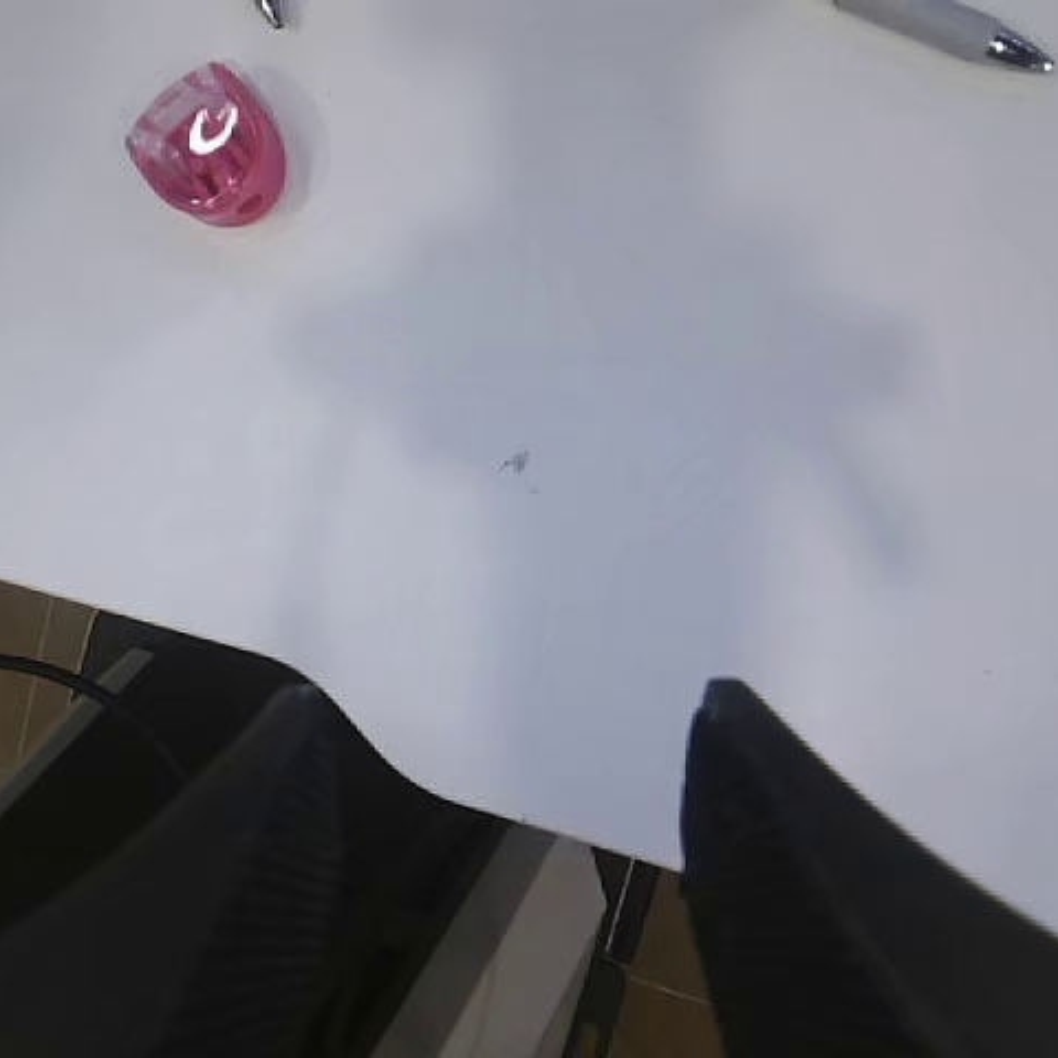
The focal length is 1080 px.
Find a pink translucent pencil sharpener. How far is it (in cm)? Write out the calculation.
Pixel: (206, 144)
Endpoints: (165, 201), (262, 104)
Span in pixels = √((262 − 165)² + (201 − 104)²) = 137 px
Real span ≈ 3.8 cm
Distance = focal length × real span / span in pixels = 1080 × 3.8 / 137 = 30.0 cm
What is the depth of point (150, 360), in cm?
32.1
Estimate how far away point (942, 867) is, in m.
0.082
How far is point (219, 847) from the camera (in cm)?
8.3
